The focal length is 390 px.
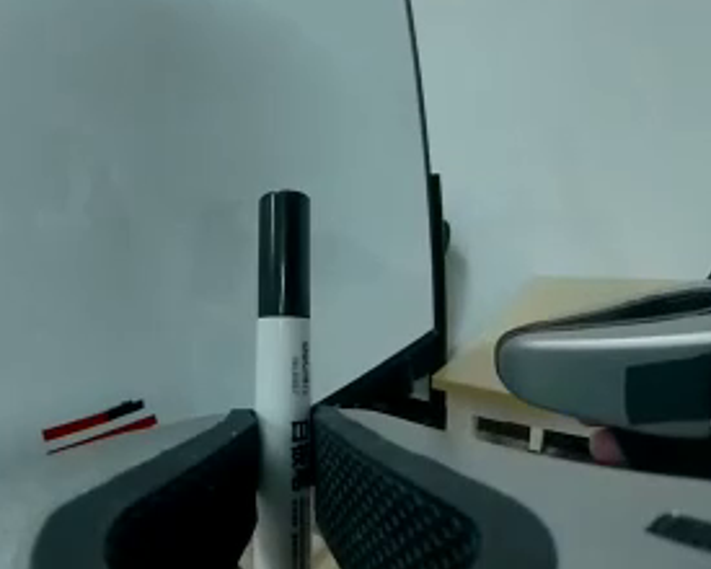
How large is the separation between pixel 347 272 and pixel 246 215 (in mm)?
201

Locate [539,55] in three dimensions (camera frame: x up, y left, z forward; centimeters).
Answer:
(85.1, -75.3, 134.7)

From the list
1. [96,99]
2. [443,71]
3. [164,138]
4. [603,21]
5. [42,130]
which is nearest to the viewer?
[42,130]

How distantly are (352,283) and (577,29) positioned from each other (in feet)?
4.671

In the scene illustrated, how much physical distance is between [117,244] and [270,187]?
194 mm

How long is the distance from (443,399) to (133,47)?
825 mm

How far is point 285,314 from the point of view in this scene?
12.0 centimetres

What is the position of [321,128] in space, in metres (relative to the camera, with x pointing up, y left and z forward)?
(0.211, 0.041, 0.501)

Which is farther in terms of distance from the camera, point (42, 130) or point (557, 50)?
point (557, 50)

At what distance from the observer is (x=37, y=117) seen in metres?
0.224

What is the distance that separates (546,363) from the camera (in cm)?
14.3

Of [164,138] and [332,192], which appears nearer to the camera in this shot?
[164,138]

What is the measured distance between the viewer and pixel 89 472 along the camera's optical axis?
0.226ft

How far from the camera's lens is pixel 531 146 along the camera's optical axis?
1.463m

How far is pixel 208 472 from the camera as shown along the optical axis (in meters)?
0.089

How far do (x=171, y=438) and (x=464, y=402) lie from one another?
753 millimetres

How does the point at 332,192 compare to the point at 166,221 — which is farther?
the point at 332,192

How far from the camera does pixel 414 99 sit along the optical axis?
714 mm

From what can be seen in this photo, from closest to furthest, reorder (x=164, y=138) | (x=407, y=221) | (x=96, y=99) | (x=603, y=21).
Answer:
(x=96, y=99) < (x=164, y=138) < (x=407, y=221) < (x=603, y=21)

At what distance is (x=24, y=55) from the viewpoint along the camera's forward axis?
0.669 feet

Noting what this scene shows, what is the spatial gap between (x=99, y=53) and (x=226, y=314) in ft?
0.951

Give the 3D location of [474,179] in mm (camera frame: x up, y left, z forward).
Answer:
(428, -511, 1624)

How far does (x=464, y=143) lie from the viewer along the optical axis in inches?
63.40
